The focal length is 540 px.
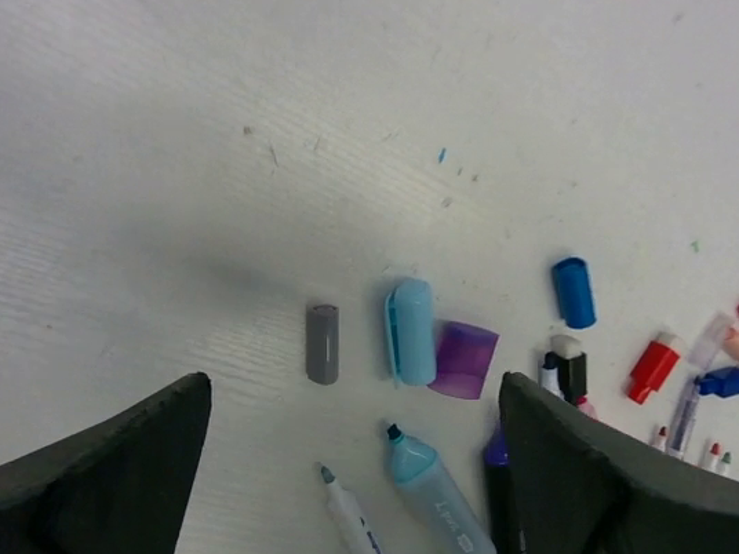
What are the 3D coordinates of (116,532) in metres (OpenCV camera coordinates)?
(-0.044, 0.045, 0.094)

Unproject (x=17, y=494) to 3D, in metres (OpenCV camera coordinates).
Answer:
(-0.047, 0.029, 0.072)

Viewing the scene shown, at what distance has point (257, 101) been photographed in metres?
0.193

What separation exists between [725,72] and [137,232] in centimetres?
28.1

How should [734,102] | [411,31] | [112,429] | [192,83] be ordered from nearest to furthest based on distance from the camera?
[112,429] < [192,83] < [411,31] < [734,102]

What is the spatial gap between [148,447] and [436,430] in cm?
16.6

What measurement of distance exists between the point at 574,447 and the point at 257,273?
0.462 ft

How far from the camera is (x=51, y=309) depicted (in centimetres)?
18.6

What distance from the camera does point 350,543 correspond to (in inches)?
9.73

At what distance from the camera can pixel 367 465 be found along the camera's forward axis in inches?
9.48

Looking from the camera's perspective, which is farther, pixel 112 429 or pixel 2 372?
pixel 2 372

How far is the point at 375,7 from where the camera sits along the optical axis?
0.199 metres

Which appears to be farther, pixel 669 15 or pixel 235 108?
pixel 669 15

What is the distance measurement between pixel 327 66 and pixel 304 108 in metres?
0.017

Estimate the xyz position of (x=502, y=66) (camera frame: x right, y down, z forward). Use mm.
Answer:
(55, -86, 221)

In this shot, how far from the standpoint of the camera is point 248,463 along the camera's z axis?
0.222 metres

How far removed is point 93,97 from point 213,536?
0.575 ft

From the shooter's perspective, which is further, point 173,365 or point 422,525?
point 422,525

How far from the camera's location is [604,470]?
8.2 cm

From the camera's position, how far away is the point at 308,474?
0.232 m

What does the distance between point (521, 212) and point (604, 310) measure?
0.075 m

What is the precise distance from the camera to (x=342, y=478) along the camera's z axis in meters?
0.239

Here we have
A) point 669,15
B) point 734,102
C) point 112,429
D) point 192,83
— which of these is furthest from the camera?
point 734,102
